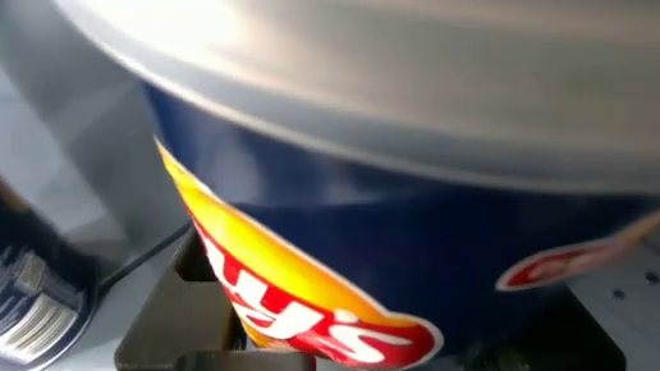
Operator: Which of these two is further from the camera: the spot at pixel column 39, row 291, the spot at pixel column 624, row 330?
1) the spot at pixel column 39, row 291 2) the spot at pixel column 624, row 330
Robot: 2) the spot at pixel column 624, row 330
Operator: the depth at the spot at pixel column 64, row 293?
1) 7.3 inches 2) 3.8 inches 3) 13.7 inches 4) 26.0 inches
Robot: 1) 7.3 inches
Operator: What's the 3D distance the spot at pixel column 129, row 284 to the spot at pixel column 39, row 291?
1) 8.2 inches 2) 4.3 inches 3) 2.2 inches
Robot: 3) 2.2 inches
